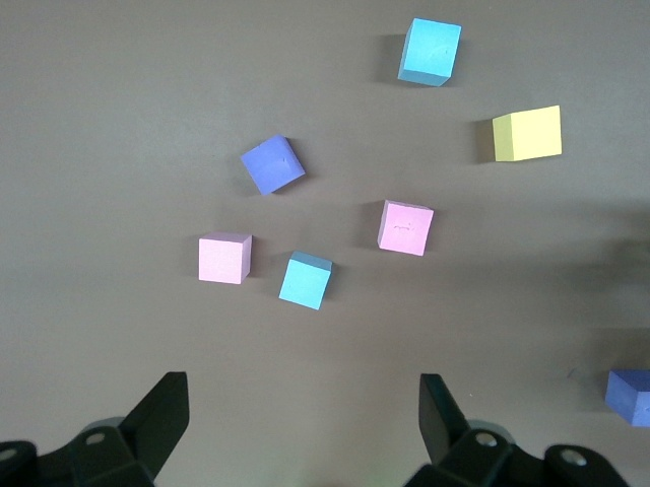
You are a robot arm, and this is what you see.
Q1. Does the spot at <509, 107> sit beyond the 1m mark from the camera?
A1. No.

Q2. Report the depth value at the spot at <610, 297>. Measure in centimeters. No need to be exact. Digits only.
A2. 60

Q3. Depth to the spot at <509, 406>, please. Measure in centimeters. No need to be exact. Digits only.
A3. 64

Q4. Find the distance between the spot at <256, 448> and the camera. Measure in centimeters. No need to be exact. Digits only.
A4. 68

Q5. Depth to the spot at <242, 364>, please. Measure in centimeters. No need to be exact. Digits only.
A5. 65

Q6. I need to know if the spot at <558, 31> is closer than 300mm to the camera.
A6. No.

